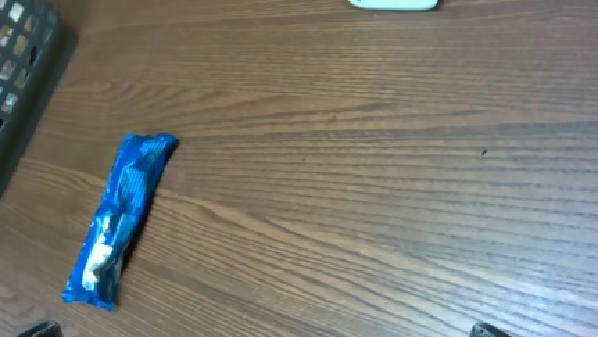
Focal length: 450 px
Input: I want to know how far the spot at pixel (42, 111) is from the camera. Use centimeters. Round it.
Output: approximately 61 cm
Input: Compare the depth of the spot at pixel (86, 315) and the spot at pixel (573, 139). Which is farther?
Output: the spot at pixel (86, 315)
Input: From the camera's point of view, is the spot at pixel (174, 144) more than 32 cm away? Return a boolean.
Output: true
Input: Please report how much more distance separates the camera from the spot at pixel (321, 65) than from the spot at pixel (258, 304). Use centimeters. Round it.
Output: approximately 7 cm
Input: please estimate depth for the spot at pixel (196, 29)
Use centimeters. Round it.
Output: approximately 54 cm
